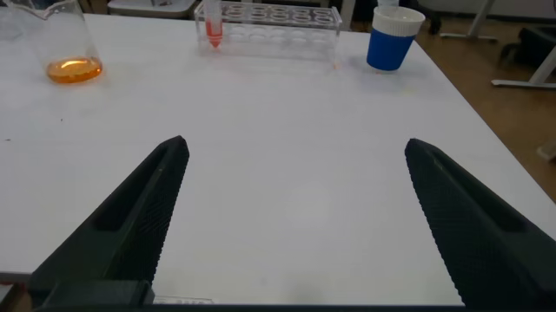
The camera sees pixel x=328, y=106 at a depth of 41.2cm.
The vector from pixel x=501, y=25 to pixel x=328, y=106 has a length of 386.6cm.
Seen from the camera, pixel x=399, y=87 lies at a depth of 46.2cm.
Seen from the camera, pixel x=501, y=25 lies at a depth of 308.2cm.
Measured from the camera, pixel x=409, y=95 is 44.6cm away.
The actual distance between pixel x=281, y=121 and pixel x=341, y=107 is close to 9.8cm.
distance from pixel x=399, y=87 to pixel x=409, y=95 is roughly 2.6cm
